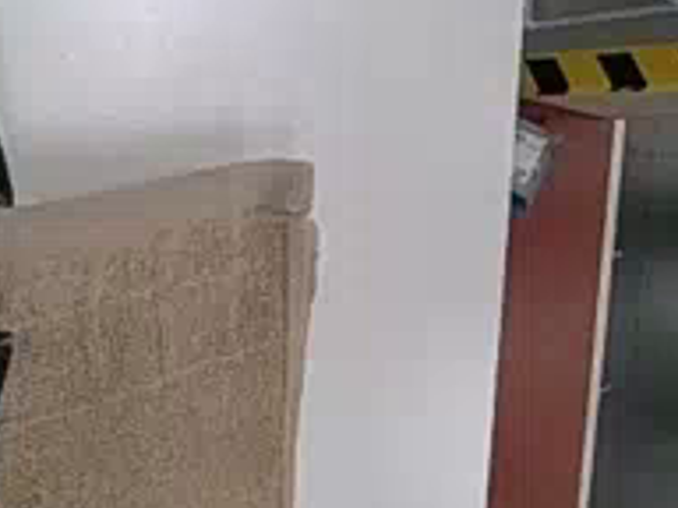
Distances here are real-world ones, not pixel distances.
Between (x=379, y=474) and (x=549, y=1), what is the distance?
1862 millimetres

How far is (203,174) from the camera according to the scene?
9.99 inches

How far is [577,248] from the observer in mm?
2760

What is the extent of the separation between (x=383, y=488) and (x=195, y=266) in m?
0.180

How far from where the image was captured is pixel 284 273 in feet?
0.932

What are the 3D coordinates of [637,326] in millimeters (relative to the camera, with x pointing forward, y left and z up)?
(3330, -1246, -307)

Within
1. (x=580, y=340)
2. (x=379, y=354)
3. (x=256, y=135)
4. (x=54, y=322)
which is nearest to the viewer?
(x=54, y=322)

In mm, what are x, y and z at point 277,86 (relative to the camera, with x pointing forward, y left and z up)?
(294, 24, 64)

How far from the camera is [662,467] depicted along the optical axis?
12.548 feet

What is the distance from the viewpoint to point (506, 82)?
0.429 meters

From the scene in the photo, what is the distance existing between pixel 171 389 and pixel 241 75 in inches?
4.56

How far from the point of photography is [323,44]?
311mm

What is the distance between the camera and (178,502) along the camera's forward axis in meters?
0.262

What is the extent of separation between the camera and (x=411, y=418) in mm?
391

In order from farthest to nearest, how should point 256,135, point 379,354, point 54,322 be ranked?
1. point 379,354
2. point 256,135
3. point 54,322

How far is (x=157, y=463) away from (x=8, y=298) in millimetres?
81

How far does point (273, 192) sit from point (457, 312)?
0.173 m

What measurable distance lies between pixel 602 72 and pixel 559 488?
5.323 feet

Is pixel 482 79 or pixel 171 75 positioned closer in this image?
pixel 171 75

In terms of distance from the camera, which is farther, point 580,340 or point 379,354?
point 580,340

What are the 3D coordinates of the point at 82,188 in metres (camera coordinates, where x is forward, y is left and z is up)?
(0.233, 0.080, 0.020)

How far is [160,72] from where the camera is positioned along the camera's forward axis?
25.1 centimetres

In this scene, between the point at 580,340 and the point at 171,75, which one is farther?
the point at 580,340
